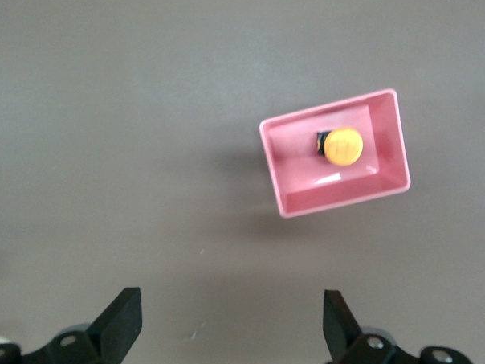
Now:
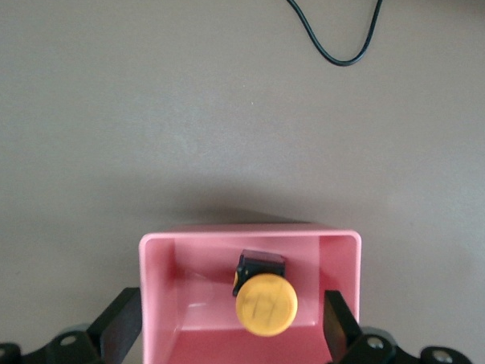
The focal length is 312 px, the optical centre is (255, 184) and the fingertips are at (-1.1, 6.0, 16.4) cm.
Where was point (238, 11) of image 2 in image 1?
out of view
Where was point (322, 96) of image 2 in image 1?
[351, 5]
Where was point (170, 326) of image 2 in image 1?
[283, 190]
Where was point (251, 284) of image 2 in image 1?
[331, 135]
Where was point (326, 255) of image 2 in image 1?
[375, 120]
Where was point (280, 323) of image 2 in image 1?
[354, 154]
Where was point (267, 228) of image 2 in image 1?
[331, 103]
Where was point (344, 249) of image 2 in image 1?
[386, 107]
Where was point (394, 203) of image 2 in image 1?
[421, 72]
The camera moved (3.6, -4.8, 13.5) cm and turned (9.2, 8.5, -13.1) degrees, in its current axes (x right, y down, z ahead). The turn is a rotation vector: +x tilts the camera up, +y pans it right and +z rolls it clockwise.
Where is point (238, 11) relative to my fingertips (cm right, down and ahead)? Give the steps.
Same point in image 1: out of view, so can't triangulate
Depth ≈ 26.2 cm
Right of the camera ≈ -1.5 cm
Down from the camera ≈ -14.7 cm
From the fingertips = (right, down, depth) − fingertips = (-1.5, -14.7, 26.2) − (-1.1, 6.0, 16.4) = (-0.4, -20.7, 9.8) cm
Between the fingers? no
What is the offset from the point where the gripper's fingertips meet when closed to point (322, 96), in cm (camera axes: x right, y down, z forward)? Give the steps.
Same point in image 1: (351, 5)
Lens distortion: small
With the camera's turn undone = (351, 5) rotated by (-9.2, -8.5, 13.1) degrees = (326, 90)
Shift in y = 90 − 96 = -6 px, too small to triangulate
Depth ≈ 27.1 cm
Right of the camera = (x − centre x) × depth / focal length = (322 − 255) × 27.1 / 312 = 5.8 cm
Down from the camera = (y − centre y) × depth / focal length = (96 − 184) × 27.1 / 312 = -7.6 cm
From the fingertips = (right, down, depth) − fingertips = (5.8, -7.6, 27.1) − (-1.1, 6.0, 16.4) = (6.9, -13.6, 10.7) cm
Between the fingers? no
